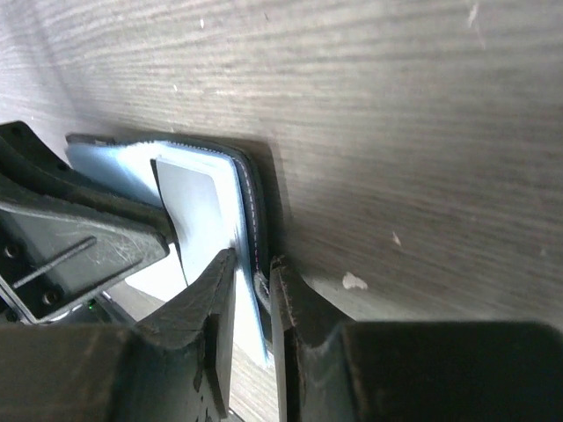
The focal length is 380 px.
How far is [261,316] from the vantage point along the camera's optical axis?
16.4 cm

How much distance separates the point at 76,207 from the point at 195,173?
69 mm

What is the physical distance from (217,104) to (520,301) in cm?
10.5

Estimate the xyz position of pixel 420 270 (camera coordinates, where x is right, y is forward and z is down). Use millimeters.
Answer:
(38, 105, 16)

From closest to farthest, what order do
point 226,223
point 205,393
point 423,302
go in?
point 205,393 → point 423,302 → point 226,223

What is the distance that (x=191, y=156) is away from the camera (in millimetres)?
144

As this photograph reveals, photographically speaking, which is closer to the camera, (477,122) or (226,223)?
(477,122)

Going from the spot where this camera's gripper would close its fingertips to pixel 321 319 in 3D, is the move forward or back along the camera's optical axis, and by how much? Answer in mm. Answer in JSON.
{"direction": "back", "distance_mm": 67}

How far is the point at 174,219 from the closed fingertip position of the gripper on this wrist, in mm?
51

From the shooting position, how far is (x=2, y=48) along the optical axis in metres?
0.279

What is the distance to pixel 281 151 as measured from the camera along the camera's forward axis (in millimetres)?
120

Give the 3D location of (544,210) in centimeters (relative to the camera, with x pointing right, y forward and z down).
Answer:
(5.2, 7.7, 0.0)

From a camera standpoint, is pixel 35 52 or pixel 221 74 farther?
pixel 35 52

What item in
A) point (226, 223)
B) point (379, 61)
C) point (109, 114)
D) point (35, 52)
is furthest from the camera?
point (35, 52)

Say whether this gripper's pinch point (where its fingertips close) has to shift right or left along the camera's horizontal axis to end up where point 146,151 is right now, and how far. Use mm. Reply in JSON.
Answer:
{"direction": "left", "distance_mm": 49}

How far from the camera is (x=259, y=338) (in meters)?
0.169

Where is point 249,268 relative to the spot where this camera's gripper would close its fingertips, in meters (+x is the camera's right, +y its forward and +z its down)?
(-0.002, 0.000, 0.003)

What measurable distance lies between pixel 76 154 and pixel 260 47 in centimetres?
16.6

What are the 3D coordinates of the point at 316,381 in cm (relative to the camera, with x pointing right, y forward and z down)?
(0.5, 5.2, 2.3)

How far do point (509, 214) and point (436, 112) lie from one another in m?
0.026

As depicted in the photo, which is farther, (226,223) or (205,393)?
(226,223)

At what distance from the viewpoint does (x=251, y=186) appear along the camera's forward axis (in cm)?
13.1

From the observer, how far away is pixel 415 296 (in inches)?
4.34

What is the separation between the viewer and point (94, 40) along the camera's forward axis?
0.171 meters

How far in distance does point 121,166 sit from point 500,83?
0.170m

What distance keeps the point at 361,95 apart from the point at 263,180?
5.1 centimetres

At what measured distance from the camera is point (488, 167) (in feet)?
0.264
